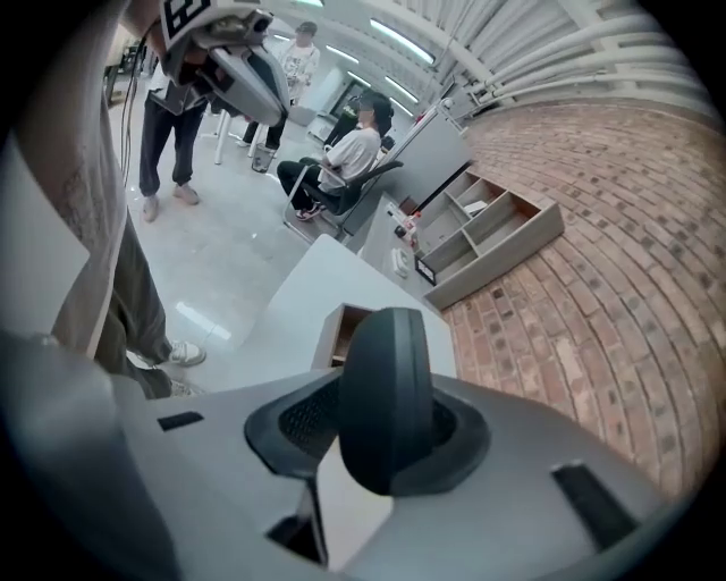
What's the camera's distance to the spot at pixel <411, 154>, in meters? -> 1.283 m
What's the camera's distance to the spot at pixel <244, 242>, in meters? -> 1.101 m
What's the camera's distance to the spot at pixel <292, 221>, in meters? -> 1.487 m
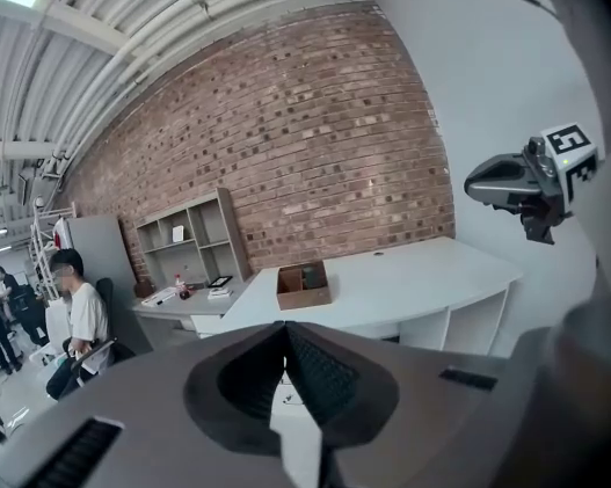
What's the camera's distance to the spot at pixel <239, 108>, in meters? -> 0.882 m
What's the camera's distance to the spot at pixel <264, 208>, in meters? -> 1.042 m
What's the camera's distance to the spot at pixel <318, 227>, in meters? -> 1.048 m
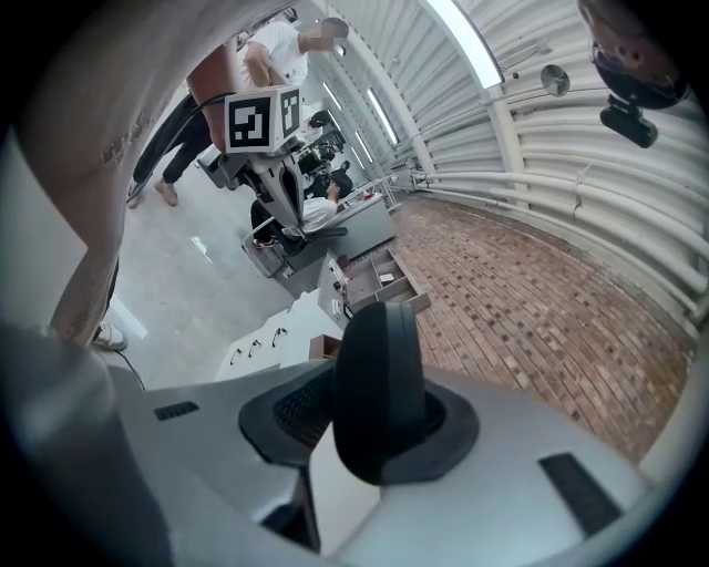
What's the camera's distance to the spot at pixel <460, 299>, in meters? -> 1.008 m
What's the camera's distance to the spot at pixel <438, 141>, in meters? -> 2.149 m
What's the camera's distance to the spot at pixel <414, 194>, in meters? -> 3.520 m
